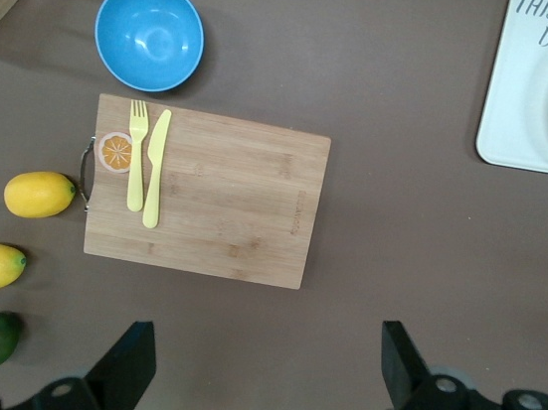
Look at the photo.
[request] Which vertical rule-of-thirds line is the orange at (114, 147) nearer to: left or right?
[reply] left
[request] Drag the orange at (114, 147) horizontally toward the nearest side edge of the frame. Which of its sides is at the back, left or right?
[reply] right
